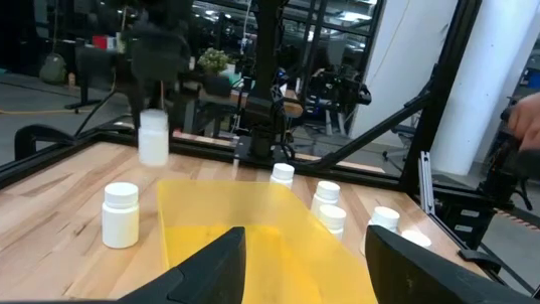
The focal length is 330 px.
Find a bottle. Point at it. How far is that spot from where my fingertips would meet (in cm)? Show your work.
Where the fingertips would meet: at (310, 241), depth ≈ 11.0 cm
Bottle: at (120, 220), depth ≈ 36.9 cm
Ahead = object depth − fingertip depth = 36.9 − 11.0 = 25.9 cm
Right of the fingertips ≈ -19.2 cm
Down from the fingertips ≈ 2.2 cm
Distance = √(ahead² + right² + down²) = √(25.9² + (-19.2)² + 2.2²) = 32.3 cm
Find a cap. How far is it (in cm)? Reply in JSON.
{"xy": [122, 191], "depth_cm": 36.7}
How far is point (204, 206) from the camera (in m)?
0.454
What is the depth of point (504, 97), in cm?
394.1
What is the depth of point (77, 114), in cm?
344.3
